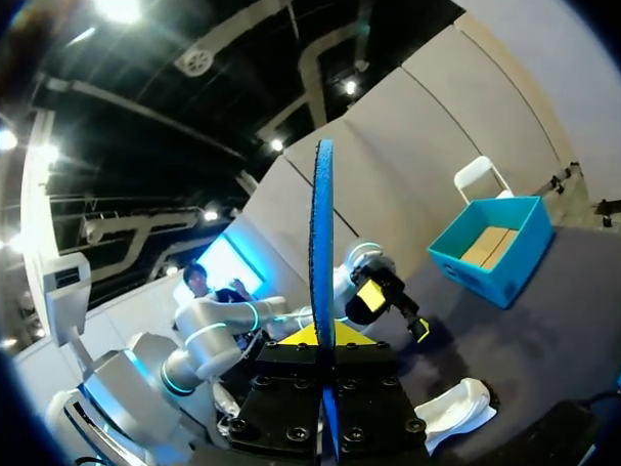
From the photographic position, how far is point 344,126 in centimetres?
183.9

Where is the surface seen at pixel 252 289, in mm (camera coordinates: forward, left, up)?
(2045, 588, -553)

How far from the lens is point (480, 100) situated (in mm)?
1188

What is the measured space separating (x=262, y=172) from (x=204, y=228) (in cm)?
218.4

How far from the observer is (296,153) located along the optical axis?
1711mm

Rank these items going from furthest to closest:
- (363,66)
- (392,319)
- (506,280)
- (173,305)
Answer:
(363,66), (173,305), (392,319), (506,280)

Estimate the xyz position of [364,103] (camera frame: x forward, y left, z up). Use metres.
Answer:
(1.725, -0.483, 1.224)

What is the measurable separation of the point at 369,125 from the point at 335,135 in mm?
353

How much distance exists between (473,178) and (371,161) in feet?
3.153

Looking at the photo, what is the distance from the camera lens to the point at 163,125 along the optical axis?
8.352 ft

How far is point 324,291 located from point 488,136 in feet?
7.239

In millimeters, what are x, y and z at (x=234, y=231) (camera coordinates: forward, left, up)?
(2148, 789, 16)

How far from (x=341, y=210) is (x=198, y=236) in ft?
15.652

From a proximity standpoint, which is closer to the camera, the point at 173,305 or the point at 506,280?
the point at 506,280

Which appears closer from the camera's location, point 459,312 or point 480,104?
point 459,312

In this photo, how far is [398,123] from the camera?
1.674m

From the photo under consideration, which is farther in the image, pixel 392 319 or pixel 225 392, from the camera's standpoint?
pixel 225 392

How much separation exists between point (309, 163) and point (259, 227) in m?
0.853

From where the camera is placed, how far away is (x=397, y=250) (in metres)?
1.735

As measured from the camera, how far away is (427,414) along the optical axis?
245 millimetres

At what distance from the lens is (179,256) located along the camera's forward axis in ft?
16.190

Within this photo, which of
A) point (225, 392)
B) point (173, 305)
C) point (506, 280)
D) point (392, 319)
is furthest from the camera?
point (173, 305)

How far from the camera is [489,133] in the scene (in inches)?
50.70
